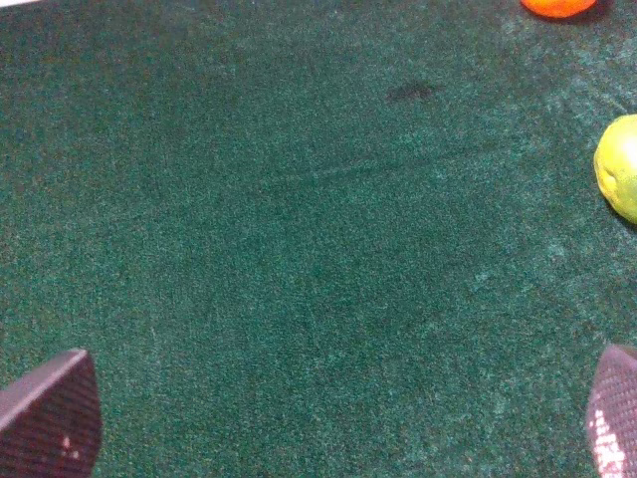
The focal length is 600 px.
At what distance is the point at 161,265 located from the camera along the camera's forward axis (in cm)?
42.4

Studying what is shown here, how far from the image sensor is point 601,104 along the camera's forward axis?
49.0cm

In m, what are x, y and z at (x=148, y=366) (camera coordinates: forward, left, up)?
(0.384, 0.107, -0.083)

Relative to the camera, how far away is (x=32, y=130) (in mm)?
496

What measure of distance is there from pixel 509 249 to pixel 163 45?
13.67 inches

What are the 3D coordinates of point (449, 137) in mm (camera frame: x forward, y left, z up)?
(476, -103, 77)

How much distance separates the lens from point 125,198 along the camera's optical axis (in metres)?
0.455

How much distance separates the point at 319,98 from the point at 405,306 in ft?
0.657

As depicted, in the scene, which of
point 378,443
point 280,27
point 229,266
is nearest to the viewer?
point 378,443

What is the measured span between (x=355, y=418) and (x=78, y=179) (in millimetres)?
277

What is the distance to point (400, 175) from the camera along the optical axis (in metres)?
0.458

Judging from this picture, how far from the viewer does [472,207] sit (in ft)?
1.445

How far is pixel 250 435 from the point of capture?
0.359 metres

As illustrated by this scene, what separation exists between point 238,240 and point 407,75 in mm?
209

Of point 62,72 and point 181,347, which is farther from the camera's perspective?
point 62,72

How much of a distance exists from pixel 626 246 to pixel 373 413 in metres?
0.211

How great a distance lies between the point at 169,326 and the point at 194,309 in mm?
19

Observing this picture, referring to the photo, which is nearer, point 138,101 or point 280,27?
point 138,101

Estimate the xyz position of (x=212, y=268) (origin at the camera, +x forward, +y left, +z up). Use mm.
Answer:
(421, 73, -23)

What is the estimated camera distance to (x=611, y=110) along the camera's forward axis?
48.6 cm

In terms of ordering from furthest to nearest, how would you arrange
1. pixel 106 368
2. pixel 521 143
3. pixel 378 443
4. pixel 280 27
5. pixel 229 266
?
pixel 280 27, pixel 521 143, pixel 229 266, pixel 106 368, pixel 378 443

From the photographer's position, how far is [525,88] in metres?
0.503
